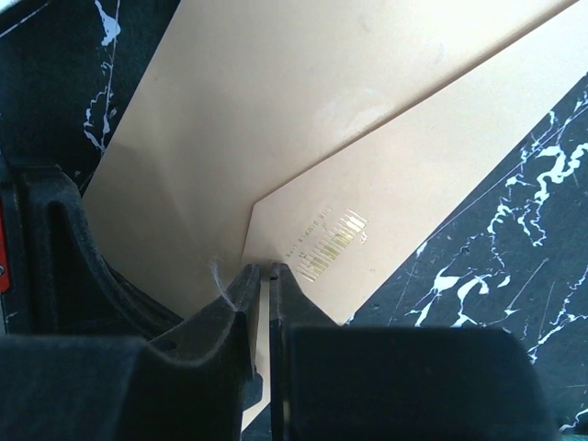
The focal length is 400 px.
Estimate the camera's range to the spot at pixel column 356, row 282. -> approx. 6.1 inches
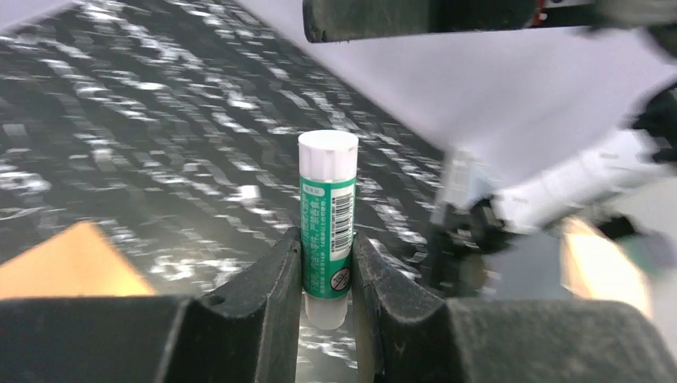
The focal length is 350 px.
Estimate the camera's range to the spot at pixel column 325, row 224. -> approx. 4.6 inches
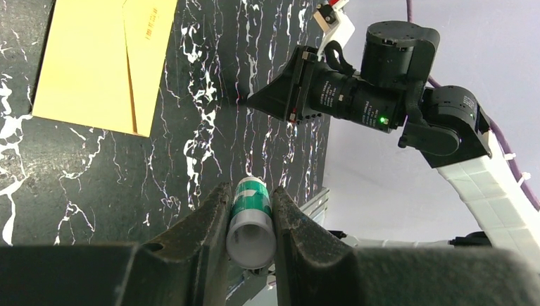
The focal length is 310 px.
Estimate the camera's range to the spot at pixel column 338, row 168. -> approx. 34.4 inches
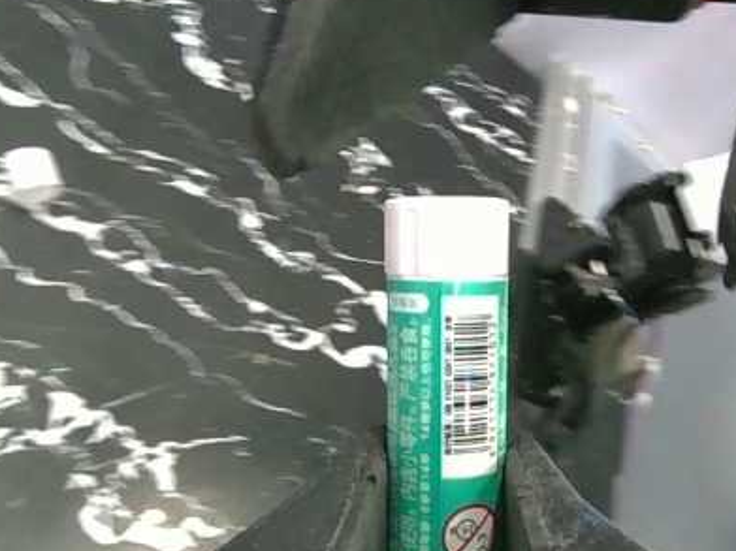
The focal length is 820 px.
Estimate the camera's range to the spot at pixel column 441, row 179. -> approx. 24.5 inches
